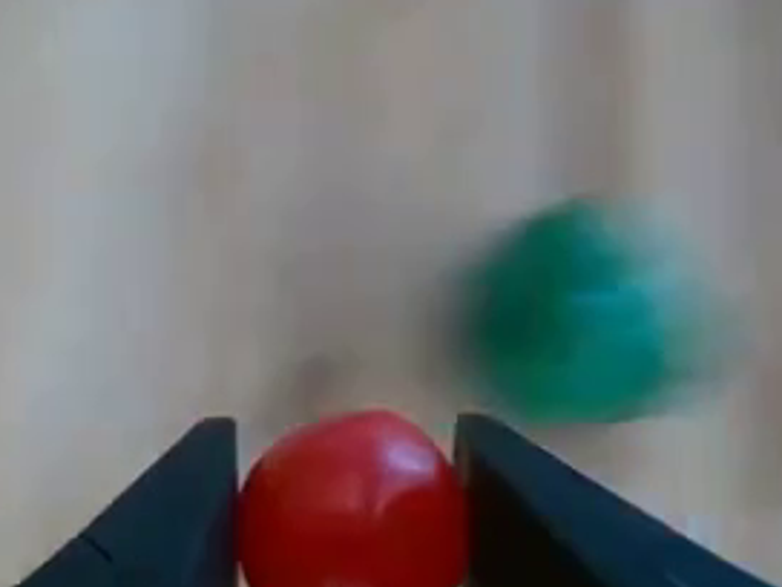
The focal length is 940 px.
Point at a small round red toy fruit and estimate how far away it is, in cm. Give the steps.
Location: (349, 499)
Edge pixels: (248, 584), (456, 480)
Apparent size = √((456 - 248)² + (584 - 480)²) = 233 px
Actual size ≈ 2.3 cm
Distance from the camera = focal length · actual size / apparent size = 940 · 2.3 / 233 = 9.3 cm
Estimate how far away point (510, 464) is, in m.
0.091
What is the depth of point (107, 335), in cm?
21.1
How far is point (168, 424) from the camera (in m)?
0.209
